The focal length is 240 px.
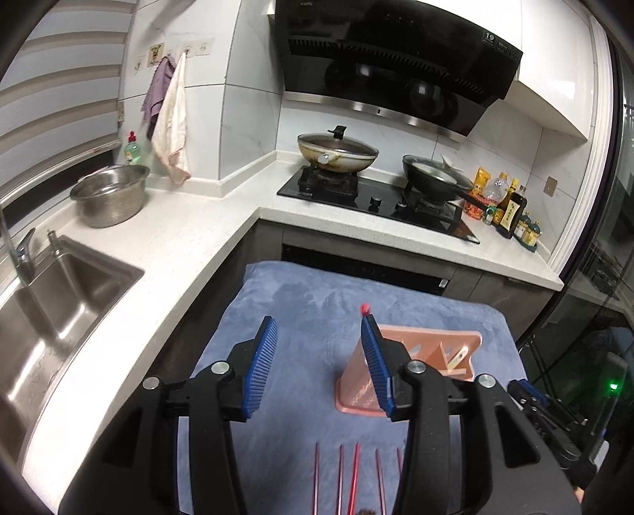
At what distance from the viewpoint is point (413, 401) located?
62 millimetres

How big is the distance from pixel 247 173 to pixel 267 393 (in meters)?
0.776

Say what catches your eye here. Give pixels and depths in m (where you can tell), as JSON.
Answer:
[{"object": "steel bowl", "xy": [109, 194]}, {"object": "steel sink", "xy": [60, 301]}, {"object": "holder", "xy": [420, 337], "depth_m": 0.293}]

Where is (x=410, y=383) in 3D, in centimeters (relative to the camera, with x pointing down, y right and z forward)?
(4.1, 3.1, 6.8)

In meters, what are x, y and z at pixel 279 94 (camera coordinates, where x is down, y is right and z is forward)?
(-0.767, -0.183, 0.958)

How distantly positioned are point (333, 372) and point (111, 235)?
2.014 feet

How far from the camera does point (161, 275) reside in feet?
1.305

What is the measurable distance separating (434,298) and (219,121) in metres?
0.760

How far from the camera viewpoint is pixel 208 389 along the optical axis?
63 mm

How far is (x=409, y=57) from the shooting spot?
60.0cm

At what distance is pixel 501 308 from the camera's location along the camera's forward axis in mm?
798

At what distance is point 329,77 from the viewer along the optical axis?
0.831m

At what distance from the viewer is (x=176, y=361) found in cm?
39.3

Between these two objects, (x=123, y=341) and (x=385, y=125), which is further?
(x=385, y=125)

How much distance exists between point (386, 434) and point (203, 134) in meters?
0.838

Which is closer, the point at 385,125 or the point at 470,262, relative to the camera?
the point at 470,262

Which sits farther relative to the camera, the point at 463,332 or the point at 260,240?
the point at 260,240

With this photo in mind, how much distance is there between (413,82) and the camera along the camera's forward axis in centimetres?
75.6
